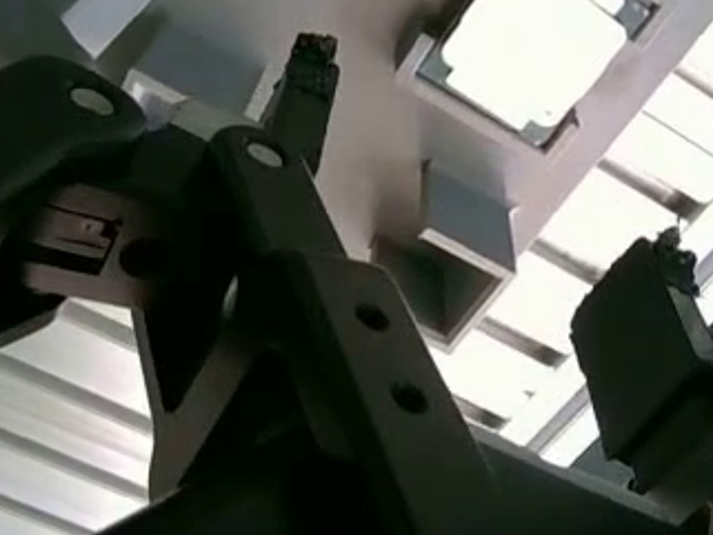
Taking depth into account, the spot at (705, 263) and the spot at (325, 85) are 23 cm apart.
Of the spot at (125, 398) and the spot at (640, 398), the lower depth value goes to the spot at (640, 398).
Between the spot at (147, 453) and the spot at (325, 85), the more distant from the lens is the spot at (147, 453).
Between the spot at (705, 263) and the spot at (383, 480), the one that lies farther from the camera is the spot at (705, 263).
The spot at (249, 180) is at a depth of 10 cm.
